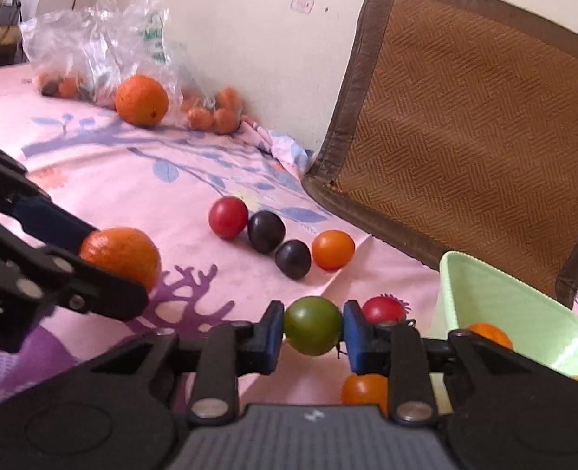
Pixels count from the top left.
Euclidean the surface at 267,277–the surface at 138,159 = 18.2 cm
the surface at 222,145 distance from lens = 43.1 cm
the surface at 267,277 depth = 22.5 cm
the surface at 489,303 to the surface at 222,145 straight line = 35.4 cm
